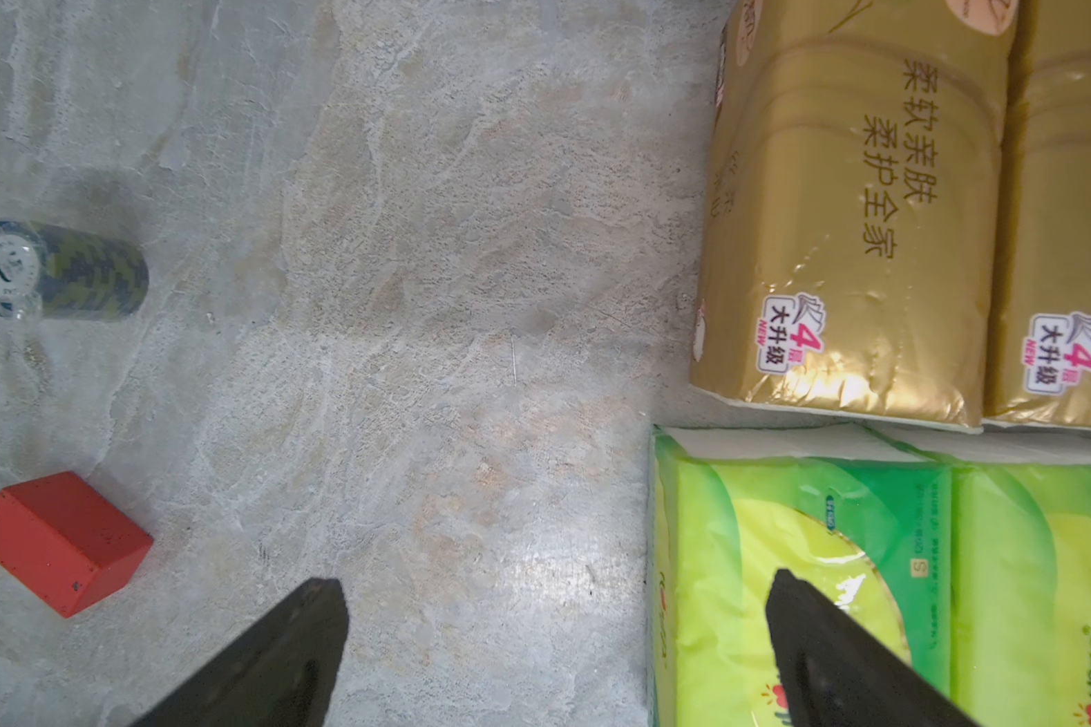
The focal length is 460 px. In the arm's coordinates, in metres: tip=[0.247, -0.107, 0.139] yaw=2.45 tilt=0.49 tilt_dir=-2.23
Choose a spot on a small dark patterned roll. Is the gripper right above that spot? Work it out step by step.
Small dark patterned roll: at (58, 267)
Spot straight below the gripper: (566, 444)
Gap right in the image ≈ -0.212 m
Gap up in the image ≈ 0.077 m
Image right, in the arm's axes = (cos(yaw), sin(yaw)) = (cos(2.45), sin(2.45)) = (-0.770, 0.638)
Image up, in the arm's axes = (-sin(yaw), cos(yaw)) = (-0.638, -0.770)
Move = gap right * image right + gap up * image up = -0.212 * (-0.770, 0.638) + 0.077 * (-0.638, -0.770) = (0.114, -0.195) m
Target = tip + move = (0.247, -0.107) + (0.114, -0.195) = (0.361, -0.302) m
Length of the move = sqrt(0.114^2 + (-0.195)^2) = 0.226 m
Lined up (within 0.02 m)? 0.226 >= 0.02, so no
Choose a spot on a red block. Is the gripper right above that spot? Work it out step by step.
Red block: at (61, 540)
Spot straight below the gripper: (566, 444)
Gap right in the image ≈ -0.226 m
Gap up in the image ≈ -0.035 m
Image right, in the arm's axes = (cos(yaw), sin(yaw)) = (cos(2.45), sin(2.45)) = (-0.770, 0.638)
Image up, in the arm's axes = (-sin(yaw), cos(yaw)) = (-0.638, -0.770)
Move = gap right * image right + gap up * image up = -0.226 * (-0.770, 0.638) + (-0.035) * (-0.638, -0.770) = (0.196, -0.117) m
Target = tip + move = (0.247, -0.107) + (0.196, -0.117) = (0.443, -0.224) m
Length of the move = sqrt(0.196^2 + (-0.117)^2) = 0.228 m
Lined up (within 0.02 m)? 0.228 >= 0.02, so no
